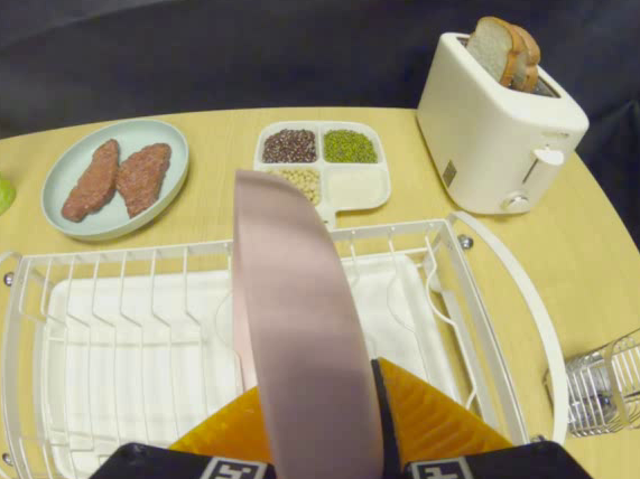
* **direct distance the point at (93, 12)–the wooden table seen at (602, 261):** 87 cm.
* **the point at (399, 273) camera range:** 36 cm.
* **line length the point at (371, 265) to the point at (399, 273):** 3 cm.
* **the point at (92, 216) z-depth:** 39 cm.
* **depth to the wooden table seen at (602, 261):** 37 cm.
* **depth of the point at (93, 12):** 36 cm.
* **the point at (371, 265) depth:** 36 cm.
